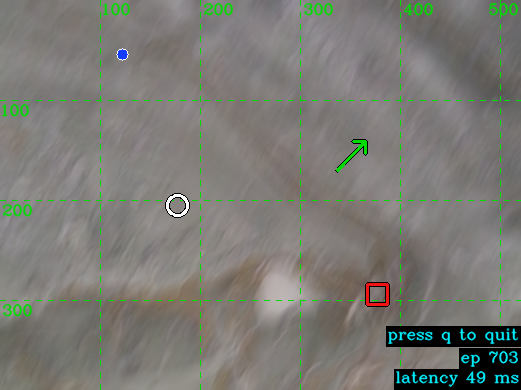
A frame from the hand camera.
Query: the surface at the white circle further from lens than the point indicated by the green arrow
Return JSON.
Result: {"value": false}
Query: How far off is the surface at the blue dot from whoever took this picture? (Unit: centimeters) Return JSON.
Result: {"value_cm": 20.2}
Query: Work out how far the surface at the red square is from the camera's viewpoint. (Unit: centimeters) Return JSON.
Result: {"value_cm": 20.3}
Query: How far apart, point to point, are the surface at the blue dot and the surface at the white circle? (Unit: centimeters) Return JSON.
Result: {"value_cm": 5.4}
